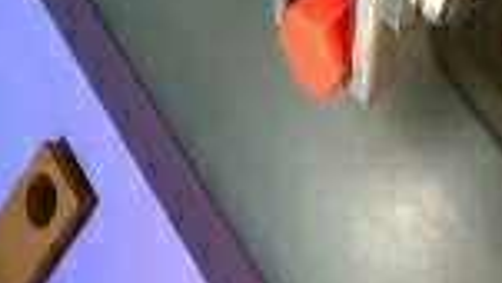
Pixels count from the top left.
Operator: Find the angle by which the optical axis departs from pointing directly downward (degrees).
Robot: About 24°.
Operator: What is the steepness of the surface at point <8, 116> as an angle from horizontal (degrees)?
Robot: About 0°.
